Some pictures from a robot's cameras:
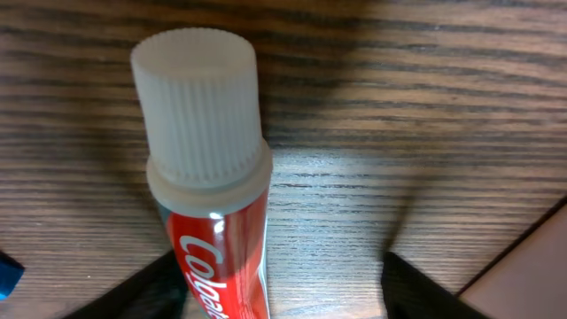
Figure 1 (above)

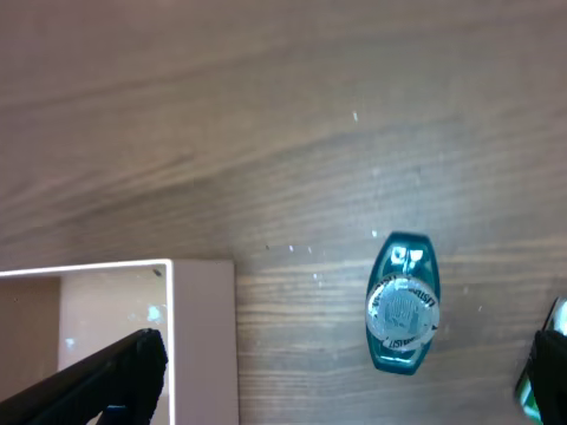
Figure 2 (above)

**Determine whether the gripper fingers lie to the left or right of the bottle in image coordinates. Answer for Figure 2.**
left

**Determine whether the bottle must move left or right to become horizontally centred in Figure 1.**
right

